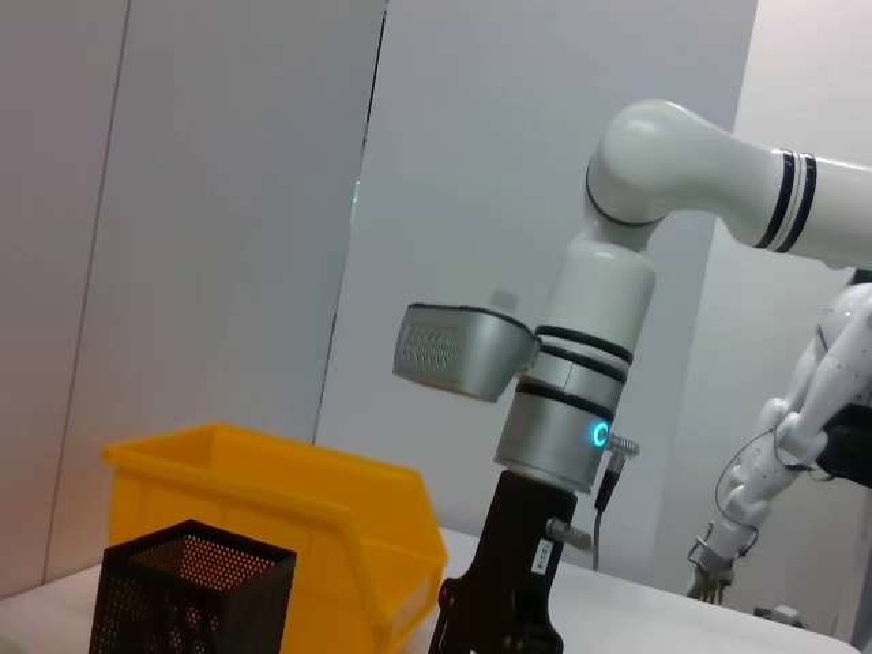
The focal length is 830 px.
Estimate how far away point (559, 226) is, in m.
0.908
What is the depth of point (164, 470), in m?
0.542
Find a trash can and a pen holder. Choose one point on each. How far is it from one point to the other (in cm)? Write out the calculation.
Trash can: at (271, 511), depth ≈ 52.3 cm
Pen holder: at (185, 592), depth ≈ 39.1 cm
Offset across the image ≈ 1.7 cm
Depth offset = 52.3 - 39.1 = 13.2 cm
Distance = √(offset across the image² + depth offset²) = √(1.7² + 13.2²) = 13.3 cm
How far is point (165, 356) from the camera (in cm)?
69.0
